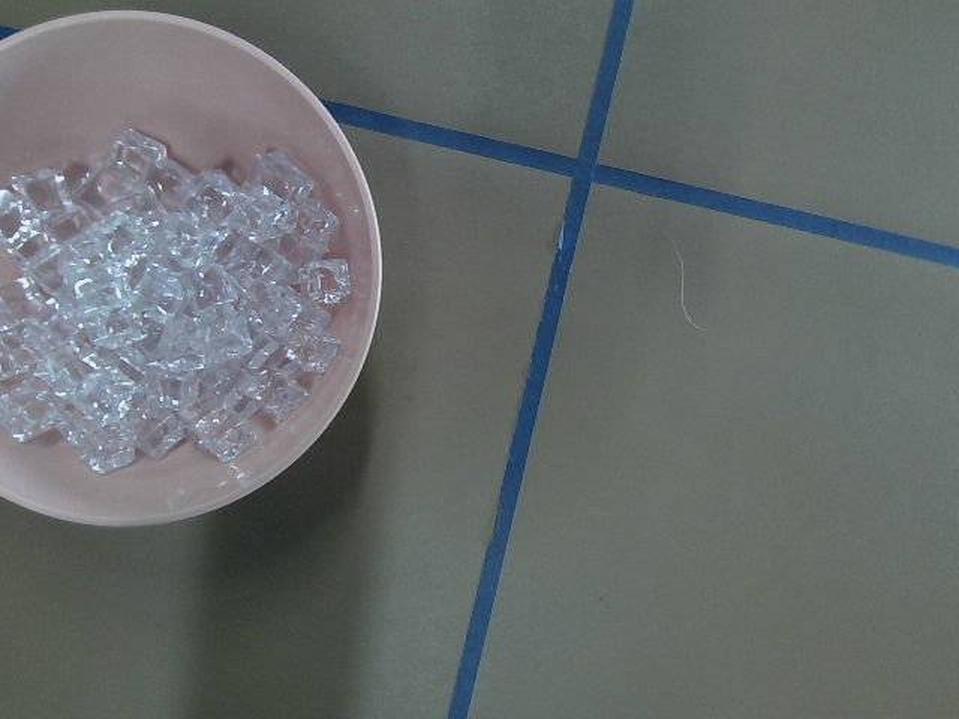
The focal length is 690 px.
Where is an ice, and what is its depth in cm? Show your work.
Pixel: (165, 315)
Edge pixels: (175, 161), (175, 447)
Size in the image = 447 - 161 = 286 px
Actual size ≈ 13.8 cm
Depth = focal length · actual size / size in the image = 690 · 13.8 / 286 = 33.3 cm
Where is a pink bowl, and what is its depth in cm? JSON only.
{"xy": [87, 75], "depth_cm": 29.5}
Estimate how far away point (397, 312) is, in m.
0.366
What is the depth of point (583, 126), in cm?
36.8
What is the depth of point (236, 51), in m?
0.273
